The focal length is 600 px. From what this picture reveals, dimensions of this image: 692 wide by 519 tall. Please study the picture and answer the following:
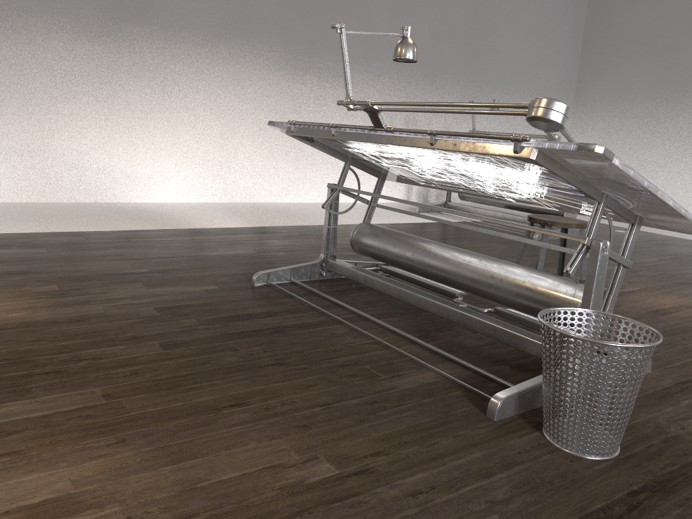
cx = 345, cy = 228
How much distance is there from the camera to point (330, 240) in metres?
3.57

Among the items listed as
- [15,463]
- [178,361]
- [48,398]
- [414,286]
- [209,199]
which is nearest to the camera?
[15,463]

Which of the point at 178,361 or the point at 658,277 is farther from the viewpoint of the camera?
the point at 658,277

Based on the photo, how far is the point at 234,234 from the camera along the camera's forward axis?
482 cm

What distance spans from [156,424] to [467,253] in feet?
5.51

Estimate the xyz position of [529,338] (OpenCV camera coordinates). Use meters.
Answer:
(0.73, 0.44, 2.39)

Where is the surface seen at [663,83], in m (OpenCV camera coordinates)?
(4.71, -2.15, 8.87)

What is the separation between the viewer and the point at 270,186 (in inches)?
277

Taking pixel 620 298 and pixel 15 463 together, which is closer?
pixel 15 463

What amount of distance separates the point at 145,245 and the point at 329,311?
177 cm

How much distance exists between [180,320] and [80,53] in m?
4.01

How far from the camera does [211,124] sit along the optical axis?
255 inches

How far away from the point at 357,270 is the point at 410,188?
5131 mm

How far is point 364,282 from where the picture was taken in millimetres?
3251

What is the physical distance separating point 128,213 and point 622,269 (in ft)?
14.2

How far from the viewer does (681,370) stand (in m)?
2.56

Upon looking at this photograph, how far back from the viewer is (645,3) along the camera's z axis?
9060mm

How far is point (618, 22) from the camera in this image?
9.42 meters

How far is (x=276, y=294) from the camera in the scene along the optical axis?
3.21 m

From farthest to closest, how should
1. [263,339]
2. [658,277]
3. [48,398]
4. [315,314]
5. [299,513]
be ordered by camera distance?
1. [658,277]
2. [315,314]
3. [263,339]
4. [48,398]
5. [299,513]

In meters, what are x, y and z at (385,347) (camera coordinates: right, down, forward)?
(0.17, 0.51, 2.53)

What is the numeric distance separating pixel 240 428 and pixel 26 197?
4.73 metres
